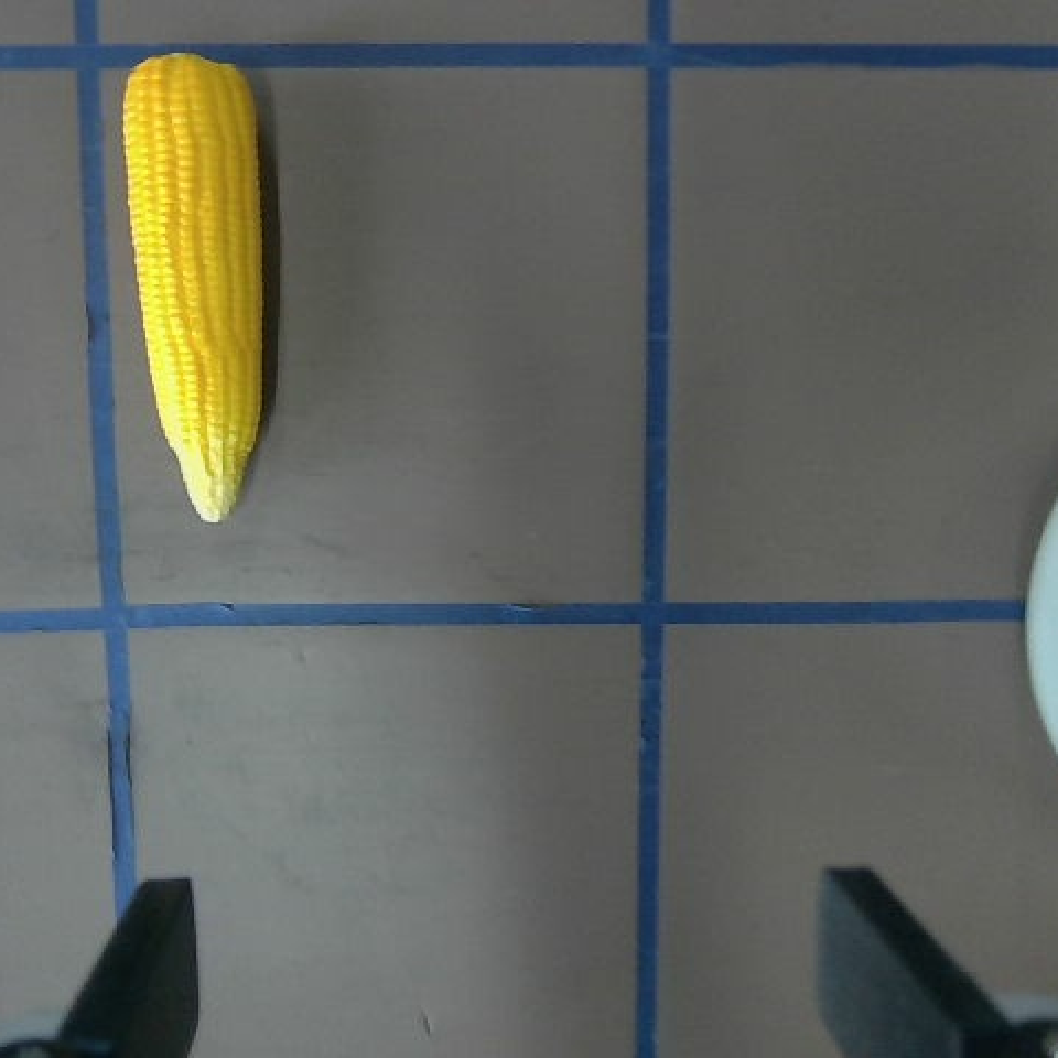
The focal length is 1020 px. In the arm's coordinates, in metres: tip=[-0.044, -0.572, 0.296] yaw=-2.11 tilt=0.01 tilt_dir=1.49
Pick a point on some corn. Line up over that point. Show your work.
Corn: at (188, 111)
Going straight down, the gripper lands at: (450, 590)
Error right in the image ≈ -0.099 m
Error up in the image ≈ 0.193 m
Image right, in the arm's axes = (cos(yaw), sin(yaw)) = (cos(-2.11), sin(-2.11)) = (-0.513, -0.858)
Image up, in the arm's axes = (-sin(yaw), cos(yaw)) = (0.858, -0.513)
Move = error right · image right + error up · image up = -0.099 · (-0.513, -0.858) + 0.193 · (0.858, -0.513) = (0.216, -0.014) m
Target = tip + move = (-0.044, -0.572) + (0.216, -0.014) = (0.172, -0.586) m
Length of the move = √(0.216² + (-0.014)²) = 0.216 m
Lined up already (within 0.02 m)? 0.216 ≥ 0.02, so no
